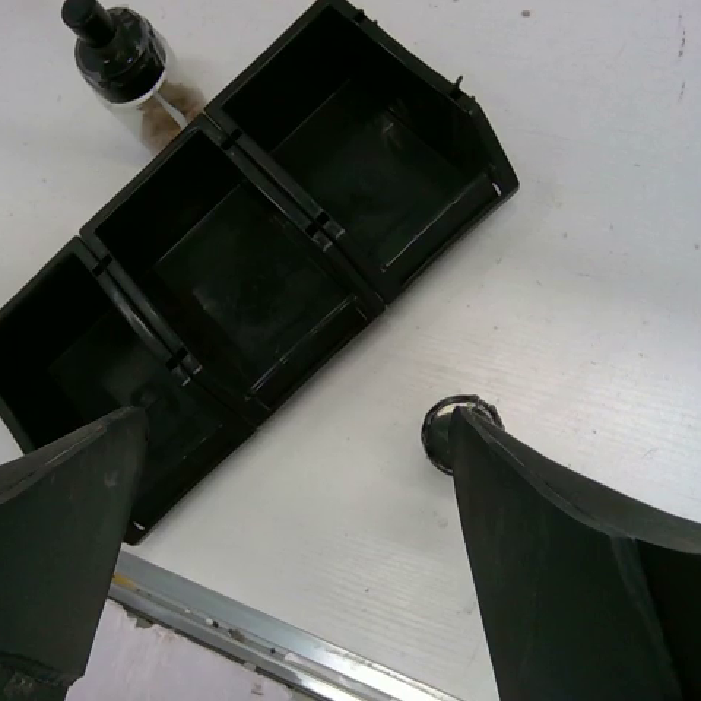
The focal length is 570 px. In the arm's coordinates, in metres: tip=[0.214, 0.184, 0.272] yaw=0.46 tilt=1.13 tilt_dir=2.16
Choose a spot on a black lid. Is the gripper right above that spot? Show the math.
Black lid: at (120, 51)
Spot straight below the gripper: (406, 465)
Error right in the picture ≈ -0.167 m
Error up in the picture ≈ 0.261 m
Picture right, in the arm's axes = (cos(yaw), sin(yaw)) = (cos(0.46), sin(0.46)) = (0.896, 0.444)
Picture up, in the arm's axes = (-sin(yaw), cos(yaw)) = (-0.444, 0.896)
Move = error right × picture right + error up × picture up = -0.167 × (0.896, 0.444) + 0.261 × (-0.444, 0.896) = (-0.266, 0.160) m
Target = tip + move = (0.214, 0.184) + (-0.266, 0.160) = (-0.052, 0.344) m
Distance to move = √((-0.266)² + 0.160²) = 0.310 m
Lined up (within 0.02 m)? 0.310 ≥ 0.02, so no
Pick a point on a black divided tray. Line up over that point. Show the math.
Black divided tray: at (341, 164)
Spot straight below the gripper: (406, 465)
Error right in the picture ≈ -0.044 m
Error up in the picture ≈ 0.229 m
Picture right, in the arm's axes = (cos(yaw), sin(yaw)) = (cos(0.46), sin(0.46)) = (0.896, 0.444)
Picture up, in the arm's axes = (-sin(yaw), cos(yaw)) = (-0.444, 0.896)
Move = error right × picture right + error up × picture up = -0.044 × (0.896, 0.444) + 0.229 × (-0.444, 0.896) = (-0.141, 0.186) m
Target = tip + move = (0.214, 0.184) + (-0.141, 0.186) = (0.073, 0.370) m
Distance to move = √((-0.141)² + 0.186²) = 0.233 m
Lined up before the move (within 0.02 m)? 0.233 ≥ 0.02, so no
